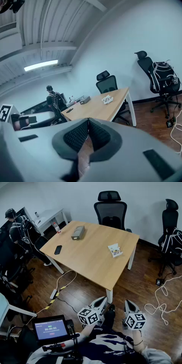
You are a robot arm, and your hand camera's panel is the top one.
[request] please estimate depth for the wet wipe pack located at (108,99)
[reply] 2.0 ft.
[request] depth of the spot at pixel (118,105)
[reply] It's 1.5 ft away.
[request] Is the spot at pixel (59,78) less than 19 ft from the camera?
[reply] Yes.
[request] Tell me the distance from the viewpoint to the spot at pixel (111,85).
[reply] 4.4 ft.
